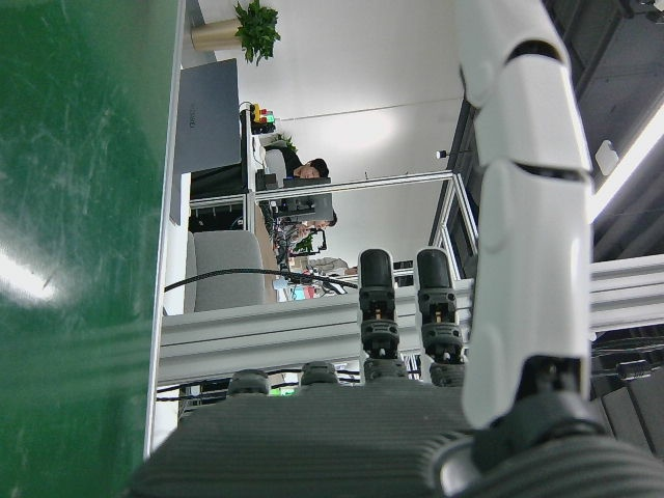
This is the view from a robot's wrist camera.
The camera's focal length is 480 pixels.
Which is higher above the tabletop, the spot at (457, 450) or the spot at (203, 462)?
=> spot at (457, 450)
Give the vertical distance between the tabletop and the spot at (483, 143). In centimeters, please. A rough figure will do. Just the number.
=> 14
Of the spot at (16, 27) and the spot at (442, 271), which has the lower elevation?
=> spot at (16, 27)
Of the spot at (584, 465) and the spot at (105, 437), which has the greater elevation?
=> spot at (584, 465)
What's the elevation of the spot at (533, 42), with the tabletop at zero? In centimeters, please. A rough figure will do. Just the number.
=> 15
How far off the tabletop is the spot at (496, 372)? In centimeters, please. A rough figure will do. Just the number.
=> 13
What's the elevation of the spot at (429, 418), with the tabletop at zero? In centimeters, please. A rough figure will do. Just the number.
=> 13
